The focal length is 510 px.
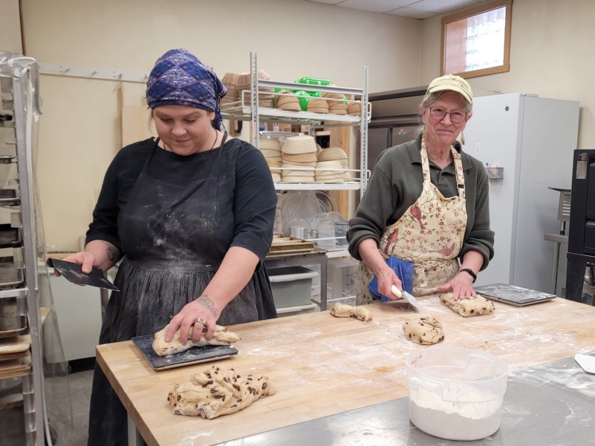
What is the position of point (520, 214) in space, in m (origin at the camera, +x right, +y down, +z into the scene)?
(1.73, -0.06, 3.88)

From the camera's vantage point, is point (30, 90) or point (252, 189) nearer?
point (252, 189)

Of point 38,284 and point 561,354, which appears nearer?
point 561,354

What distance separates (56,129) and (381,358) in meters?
3.38

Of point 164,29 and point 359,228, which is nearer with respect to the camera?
point 359,228

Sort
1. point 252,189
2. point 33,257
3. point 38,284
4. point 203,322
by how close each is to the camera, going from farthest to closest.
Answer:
1. point 38,284
2. point 33,257
3. point 252,189
4. point 203,322

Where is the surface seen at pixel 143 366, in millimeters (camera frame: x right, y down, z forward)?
(-366, 344, 1217)

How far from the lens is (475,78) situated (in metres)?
4.87

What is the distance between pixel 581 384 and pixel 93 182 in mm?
3681

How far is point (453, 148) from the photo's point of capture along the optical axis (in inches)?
82.4

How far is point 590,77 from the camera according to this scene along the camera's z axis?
12.8 ft

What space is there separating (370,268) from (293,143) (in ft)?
5.18

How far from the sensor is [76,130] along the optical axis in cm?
388

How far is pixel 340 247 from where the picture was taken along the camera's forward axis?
3.78 m

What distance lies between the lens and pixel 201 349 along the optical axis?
1278mm

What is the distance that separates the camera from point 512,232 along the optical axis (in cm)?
387

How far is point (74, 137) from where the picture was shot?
12.7 ft

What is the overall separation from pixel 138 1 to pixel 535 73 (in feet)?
11.0

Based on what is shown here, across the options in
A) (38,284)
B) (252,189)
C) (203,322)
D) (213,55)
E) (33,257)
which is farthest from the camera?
(213,55)

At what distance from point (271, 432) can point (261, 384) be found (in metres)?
0.15

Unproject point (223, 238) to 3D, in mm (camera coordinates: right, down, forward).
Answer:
(-226, 48, 1566)

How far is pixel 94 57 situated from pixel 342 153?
2.04 metres

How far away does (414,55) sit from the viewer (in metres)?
5.47
